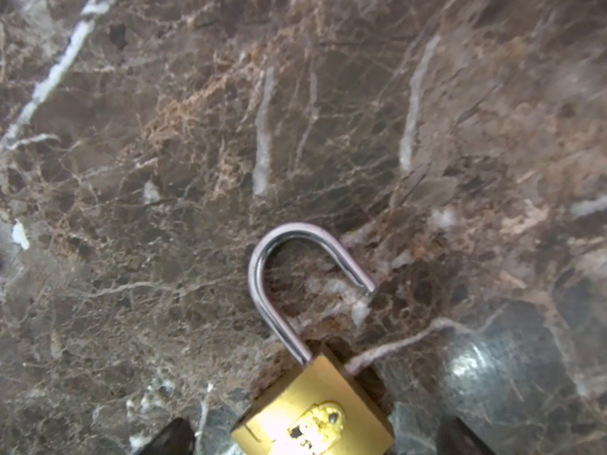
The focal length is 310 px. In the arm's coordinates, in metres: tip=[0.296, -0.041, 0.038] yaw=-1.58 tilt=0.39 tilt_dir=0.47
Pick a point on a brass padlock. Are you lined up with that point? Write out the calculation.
Brass padlock: at (313, 433)
Spot straight below the gripper: (317, 407)
Offset right in the image ≈ -0.001 m
Offset up in the image ≈ -0.008 m
Image right, in the arm's axes = (cos(yaw), sin(yaw)) = (cos(-1.58), sin(-1.58)) = (-0.009, -1.000)
Image up, in the arm's axes = (-sin(yaw), cos(yaw)) = (1.000, -0.009)
Move = offset right × image right + offset up × image up = -0.001 × (-0.009, -1.000) + (-0.008) × (1.000, -0.009) = (-0.008, 0.001) m
Target = tip + move = (0.296, -0.041) + (-0.008, 0.001) = (0.288, -0.040) m
Distance to move = √((-0.008)² + 0.001²) = 0.008 m
Lined up (within 0.02 m)? 0.008 < 0.02, so yes
